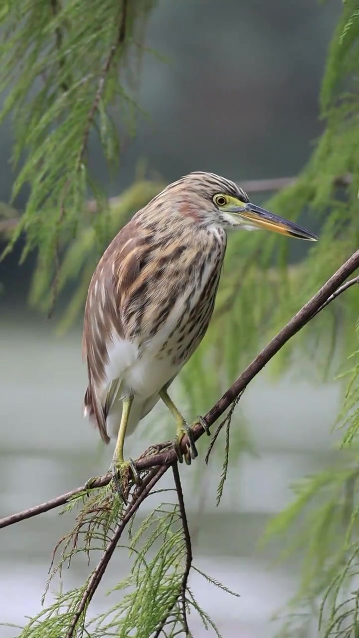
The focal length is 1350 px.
Can I get the width of the bird @ 159,303, in centimetres? A rough figure will do. Just the number. 10
Estimate the camera's range to the bird @ 159,303. Give it in centimetres. A rough figure will do. Just the number. 109
